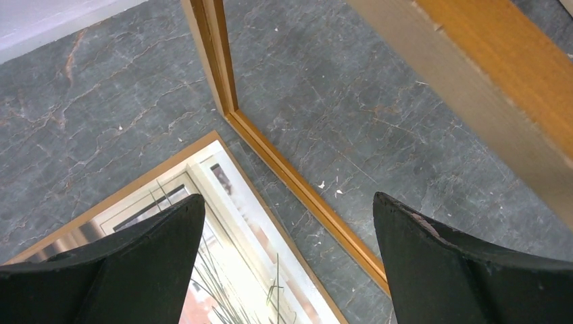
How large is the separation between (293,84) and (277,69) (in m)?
0.031

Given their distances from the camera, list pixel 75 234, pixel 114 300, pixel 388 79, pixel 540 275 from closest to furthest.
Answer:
pixel 540 275 → pixel 114 300 → pixel 75 234 → pixel 388 79

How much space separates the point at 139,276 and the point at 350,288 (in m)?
0.344

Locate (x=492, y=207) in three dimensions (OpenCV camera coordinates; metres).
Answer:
(0.286, 0.063, 0.411)

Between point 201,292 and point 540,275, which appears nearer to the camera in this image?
point 540,275

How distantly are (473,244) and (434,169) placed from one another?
1.190 ft

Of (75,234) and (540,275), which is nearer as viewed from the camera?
(540,275)

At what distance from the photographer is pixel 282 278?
0.371 m

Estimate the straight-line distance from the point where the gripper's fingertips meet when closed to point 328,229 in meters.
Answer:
0.252

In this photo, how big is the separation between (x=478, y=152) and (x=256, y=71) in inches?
13.38

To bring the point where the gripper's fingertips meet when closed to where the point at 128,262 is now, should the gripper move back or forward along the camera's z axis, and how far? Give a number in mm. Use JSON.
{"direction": "back", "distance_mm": 71}

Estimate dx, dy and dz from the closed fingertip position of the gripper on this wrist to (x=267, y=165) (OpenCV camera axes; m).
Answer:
(-0.030, -0.016, 0.240)

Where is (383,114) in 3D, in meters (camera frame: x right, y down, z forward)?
(0.132, -0.069, 0.417)

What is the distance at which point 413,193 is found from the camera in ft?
1.324

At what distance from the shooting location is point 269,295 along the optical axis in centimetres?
36.6

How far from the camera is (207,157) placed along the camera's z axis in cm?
38.3

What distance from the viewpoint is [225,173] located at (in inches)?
15.06

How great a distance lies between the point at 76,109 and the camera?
0.380 metres

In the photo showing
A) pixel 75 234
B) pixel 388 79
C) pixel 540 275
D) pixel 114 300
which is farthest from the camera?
pixel 388 79

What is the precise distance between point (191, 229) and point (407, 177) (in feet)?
1.136

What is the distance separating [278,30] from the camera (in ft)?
1.380

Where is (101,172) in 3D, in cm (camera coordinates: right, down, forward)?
(-24.3, 1.2, 37.1)

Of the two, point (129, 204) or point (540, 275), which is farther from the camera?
point (129, 204)

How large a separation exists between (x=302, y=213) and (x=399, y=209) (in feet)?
0.912

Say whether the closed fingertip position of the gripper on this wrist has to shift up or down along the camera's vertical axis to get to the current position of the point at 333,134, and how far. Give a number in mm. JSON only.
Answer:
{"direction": "up", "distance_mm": 58}

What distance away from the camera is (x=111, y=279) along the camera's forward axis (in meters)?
0.071

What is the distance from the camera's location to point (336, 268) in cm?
38.0
